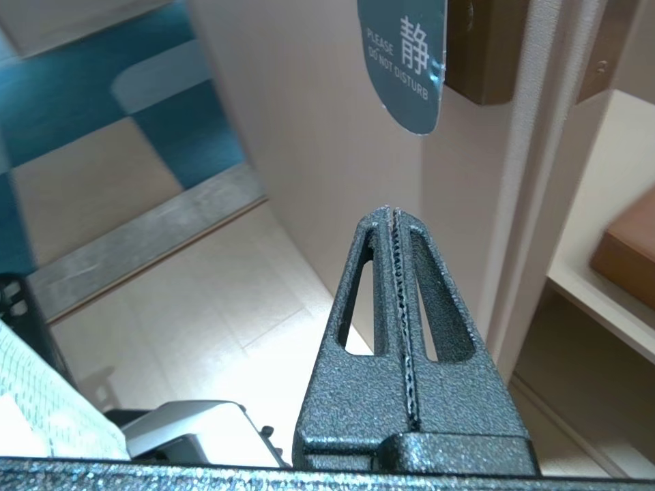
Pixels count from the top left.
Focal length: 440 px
Measured in 3D, the distance from the spot at pixel (295, 267) to the spot at pixel (632, 369) is 0.874 m.
Measured from the camera, the spot at pixel (321, 298) is 1.234 m away.
In the comparison between the spot at pixel (295, 267) and the spot at pixel (544, 389), the closer to the camera is the spot at pixel (544, 389).
Along the camera's viewing axis, the spot at pixel (627, 200) is 0.714 m out.
From the lens, the spot at pixel (285, 109) is about 0.719 m away.
Of the spot at pixel (423, 147) and the spot at pixel (632, 369), the one with the larger depth is the spot at pixel (632, 369).
The estimated distance from the spot at pixel (423, 147) to the spot at pixel (321, 298) is 0.891 m.
